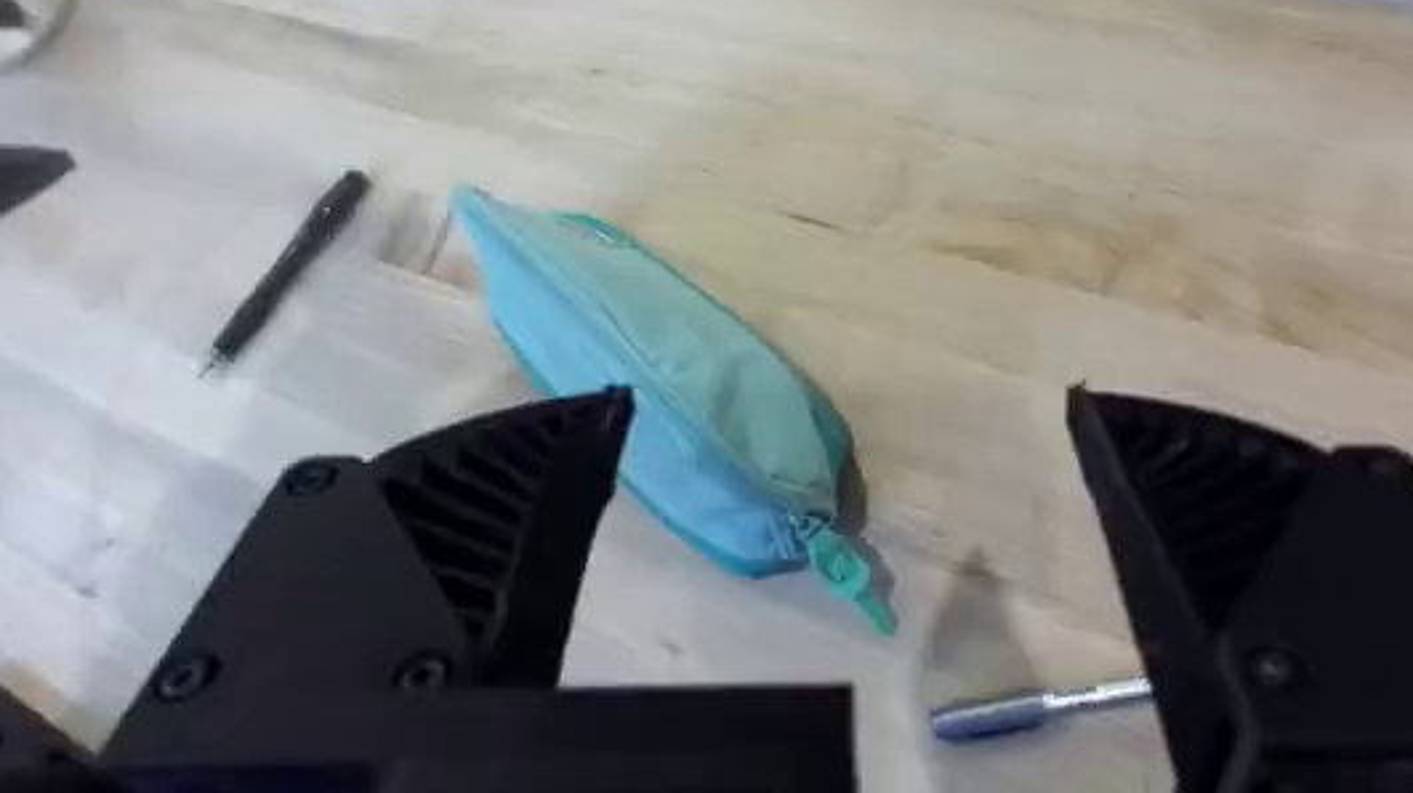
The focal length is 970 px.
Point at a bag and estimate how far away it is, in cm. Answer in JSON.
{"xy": [655, 411], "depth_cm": 36.7}
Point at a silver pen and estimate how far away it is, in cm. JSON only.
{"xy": [1047, 709], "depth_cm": 37.4}
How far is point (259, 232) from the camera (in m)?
0.59
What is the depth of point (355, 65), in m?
0.63
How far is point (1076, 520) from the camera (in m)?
0.40
